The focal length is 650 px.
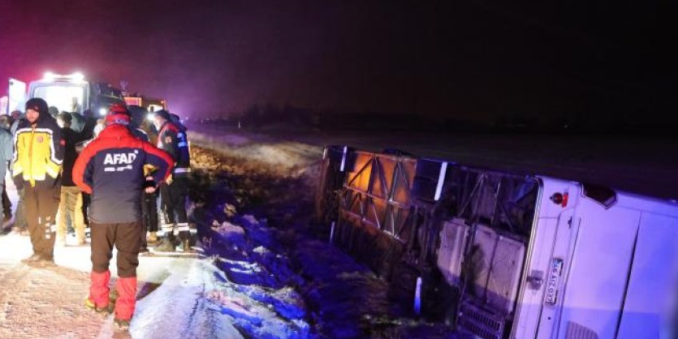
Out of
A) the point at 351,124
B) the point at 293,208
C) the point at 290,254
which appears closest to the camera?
the point at 290,254

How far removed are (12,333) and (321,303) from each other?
4.20m

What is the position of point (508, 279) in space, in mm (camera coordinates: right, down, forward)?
(1655, 1071, 6262)

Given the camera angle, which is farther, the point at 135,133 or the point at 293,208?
the point at 293,208

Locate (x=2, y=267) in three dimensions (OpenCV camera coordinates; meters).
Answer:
(-3.80, 1.11, 7.47)

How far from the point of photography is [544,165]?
25.6 meters

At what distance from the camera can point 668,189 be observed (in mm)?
19026

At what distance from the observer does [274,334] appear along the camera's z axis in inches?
251

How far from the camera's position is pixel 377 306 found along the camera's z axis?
8613 mm

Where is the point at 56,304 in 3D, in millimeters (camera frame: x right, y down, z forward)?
(-2661, 1276, 6200)

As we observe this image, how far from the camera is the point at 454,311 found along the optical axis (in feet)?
23.9

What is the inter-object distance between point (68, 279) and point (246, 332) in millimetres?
2254

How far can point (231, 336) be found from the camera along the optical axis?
579cm

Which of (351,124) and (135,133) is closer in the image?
(135,133)

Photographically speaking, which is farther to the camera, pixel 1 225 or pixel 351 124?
pixel 351 124

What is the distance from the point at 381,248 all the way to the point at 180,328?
450 cm

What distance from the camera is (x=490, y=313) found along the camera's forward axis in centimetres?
648

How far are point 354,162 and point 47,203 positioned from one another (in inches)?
211

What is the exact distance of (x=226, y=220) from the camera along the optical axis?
13.3m

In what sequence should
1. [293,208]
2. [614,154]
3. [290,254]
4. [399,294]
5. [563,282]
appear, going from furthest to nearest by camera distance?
[614,154] → [293,208] → [290,254] → [399,294] → [563,282]

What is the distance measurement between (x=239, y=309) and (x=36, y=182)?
110 inches

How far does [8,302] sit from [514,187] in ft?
16.5

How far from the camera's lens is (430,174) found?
8.39 metres
